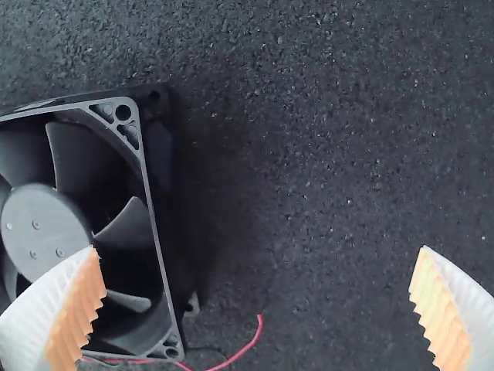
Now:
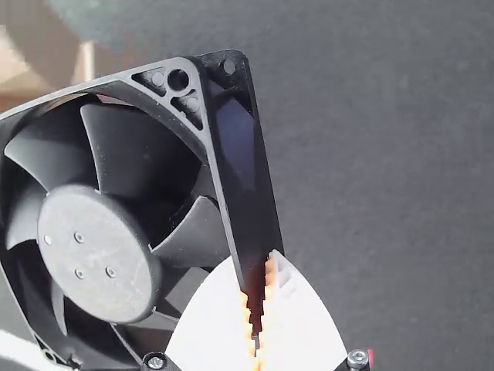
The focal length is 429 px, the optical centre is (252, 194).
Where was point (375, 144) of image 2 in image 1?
hidden
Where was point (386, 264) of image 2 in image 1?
out of view
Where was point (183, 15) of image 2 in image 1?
out of view
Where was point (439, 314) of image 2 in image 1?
out of view
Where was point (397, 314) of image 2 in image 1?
out of view
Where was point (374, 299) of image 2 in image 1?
out of view
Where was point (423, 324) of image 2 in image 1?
out of view
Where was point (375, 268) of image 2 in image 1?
out of view
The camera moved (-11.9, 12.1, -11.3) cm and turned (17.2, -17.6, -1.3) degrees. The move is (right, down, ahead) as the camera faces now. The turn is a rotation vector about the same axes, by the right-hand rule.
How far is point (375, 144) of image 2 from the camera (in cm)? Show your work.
Match in image 1: hidden, so can't triangulate
Estimated depth ≈ 28.1 cm
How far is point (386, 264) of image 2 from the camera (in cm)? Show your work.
Match in image 1: out of view, so can't triangulate
Estimated depth ≈ 28.3 cm
